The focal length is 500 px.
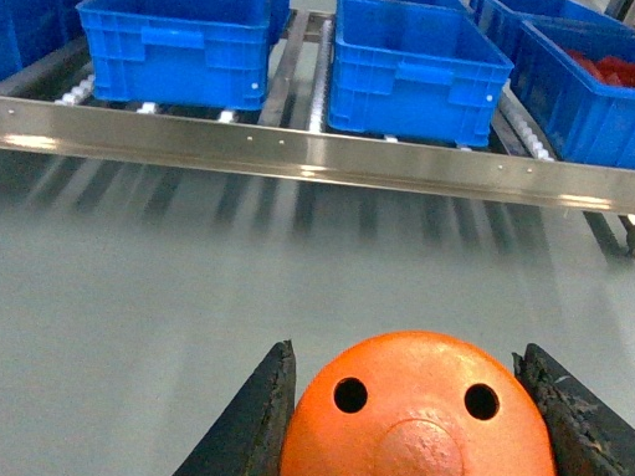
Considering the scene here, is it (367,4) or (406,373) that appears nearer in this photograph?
(406,373)

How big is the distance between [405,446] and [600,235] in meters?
1.460

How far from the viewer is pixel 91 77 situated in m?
1.055

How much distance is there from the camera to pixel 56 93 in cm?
101.3

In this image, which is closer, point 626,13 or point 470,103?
point 470,103

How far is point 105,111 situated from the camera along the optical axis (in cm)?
87.5

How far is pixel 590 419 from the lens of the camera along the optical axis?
7.1cm

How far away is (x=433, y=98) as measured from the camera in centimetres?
92.0

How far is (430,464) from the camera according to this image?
70 mm

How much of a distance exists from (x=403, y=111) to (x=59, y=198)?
34.30 inches

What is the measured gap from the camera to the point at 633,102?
33.89 inches

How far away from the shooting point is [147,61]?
35.87 inches

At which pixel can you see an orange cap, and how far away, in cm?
[418, 431], 7.2 cm

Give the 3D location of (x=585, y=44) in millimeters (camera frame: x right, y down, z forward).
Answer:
(699, -506, 1234)

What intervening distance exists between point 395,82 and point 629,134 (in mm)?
461

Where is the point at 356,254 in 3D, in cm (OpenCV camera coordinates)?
(9.3, 3.9, 119.7)

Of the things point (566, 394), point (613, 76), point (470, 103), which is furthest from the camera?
point (613, 76)

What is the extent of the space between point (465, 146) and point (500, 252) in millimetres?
377
